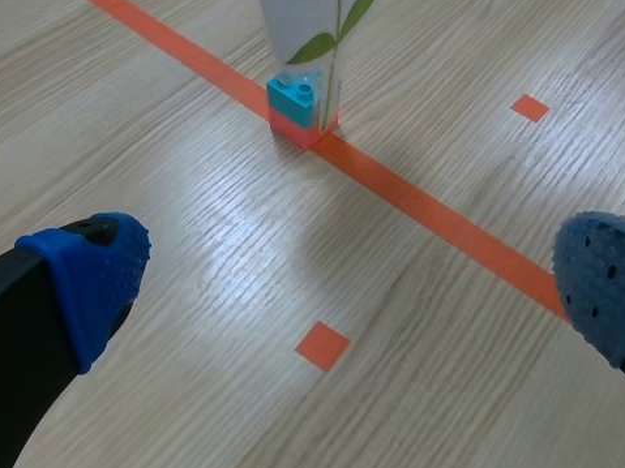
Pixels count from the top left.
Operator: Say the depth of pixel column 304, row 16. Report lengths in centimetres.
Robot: 23.0 cm.
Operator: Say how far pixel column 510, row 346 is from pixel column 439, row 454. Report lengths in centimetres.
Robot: 6.6 cm.
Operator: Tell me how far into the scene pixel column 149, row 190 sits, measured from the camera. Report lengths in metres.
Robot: 0.308 m.
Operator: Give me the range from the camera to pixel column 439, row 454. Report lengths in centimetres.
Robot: 23.5 cm.
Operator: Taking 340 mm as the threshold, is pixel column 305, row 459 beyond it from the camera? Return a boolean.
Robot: False
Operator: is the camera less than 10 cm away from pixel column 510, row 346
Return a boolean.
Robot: False
